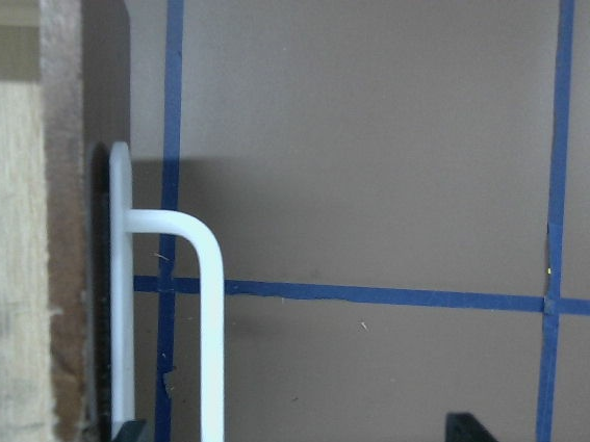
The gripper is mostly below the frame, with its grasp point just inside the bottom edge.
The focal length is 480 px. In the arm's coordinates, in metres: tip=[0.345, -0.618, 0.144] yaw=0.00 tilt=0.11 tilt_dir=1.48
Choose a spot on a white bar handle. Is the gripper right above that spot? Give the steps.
White bar handle: pixel (128, 221)
Where the gripper would land: (277, 346)
Error right in the image ≈ -0.052 m
Error up in the image ≈ 0.069 m
Image right, in the arm's axes = (cos(yaw), sin(yaw)) = (cos(0.00), sin(0.00)) = (1.000, 0.000)
Image up, in the arm's axes = (-sin(yaw), cos(yaw)) = (0.000, 1.000)
Move = error right × image right + error up × image up = -0.052 × (1.000, 0.000) + 0.069 × (0.000, 1.000) = (-0.052, 0.069) m
Target = tip + move = (0.345, -0.618) + (-0.052, 0.069) = (0.293, -0.549) m
Distance to move = √((-0.052)² + 0.069²) = 0.086 m
Lined up (within 0.02 m)? 0.086 ≥ 0.02, so no
